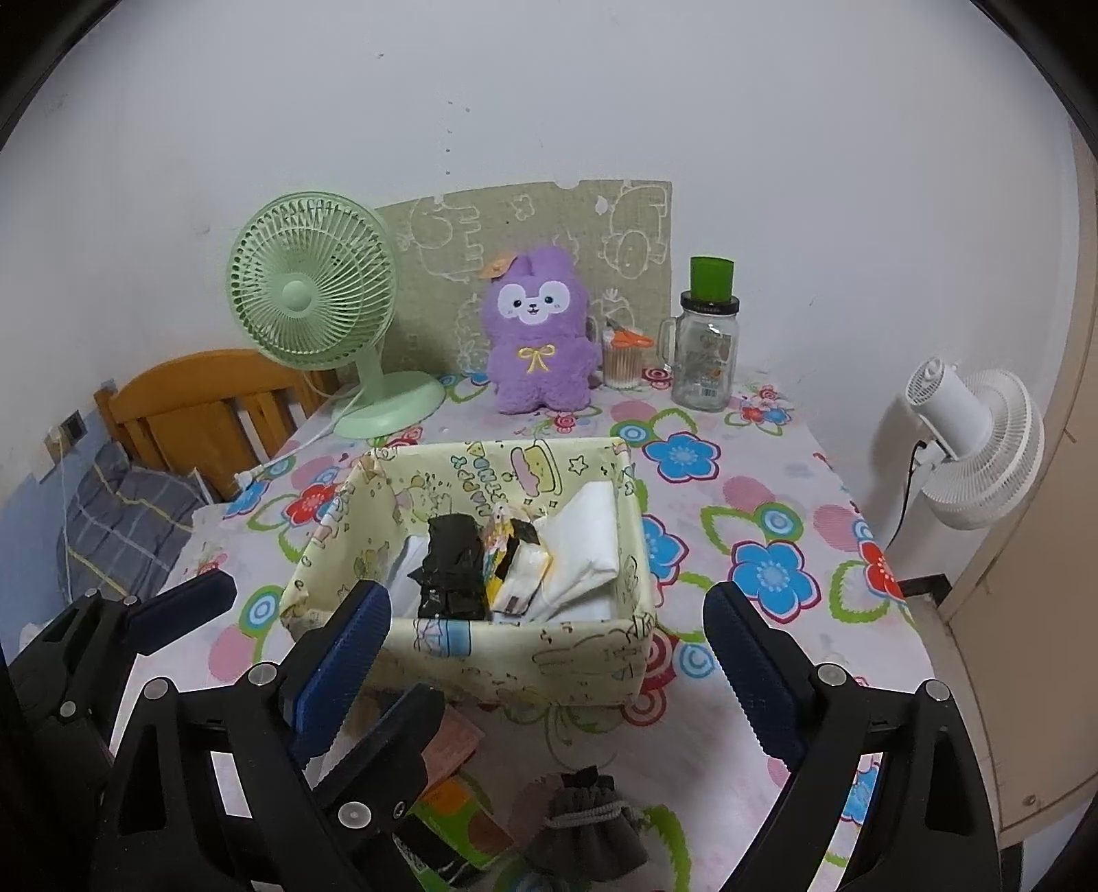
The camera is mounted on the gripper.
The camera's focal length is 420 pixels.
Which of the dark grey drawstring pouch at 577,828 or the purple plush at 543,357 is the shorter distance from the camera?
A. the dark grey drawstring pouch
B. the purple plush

A

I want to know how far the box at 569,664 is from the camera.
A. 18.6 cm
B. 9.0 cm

A

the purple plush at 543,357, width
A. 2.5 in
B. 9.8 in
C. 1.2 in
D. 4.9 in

D

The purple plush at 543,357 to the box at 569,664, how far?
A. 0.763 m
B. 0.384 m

B

